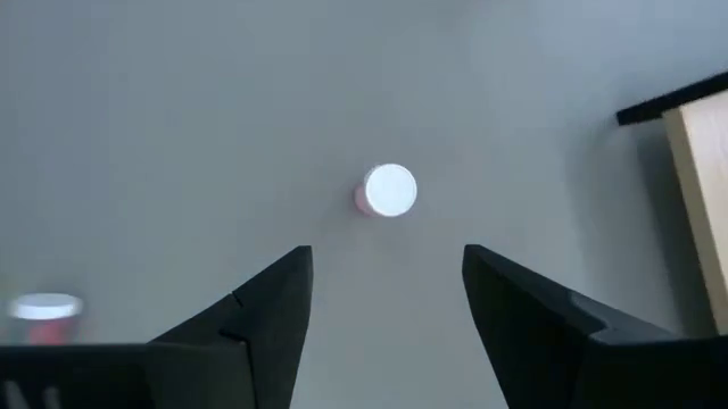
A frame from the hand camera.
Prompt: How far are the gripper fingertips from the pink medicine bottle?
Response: Approximately 0.079m

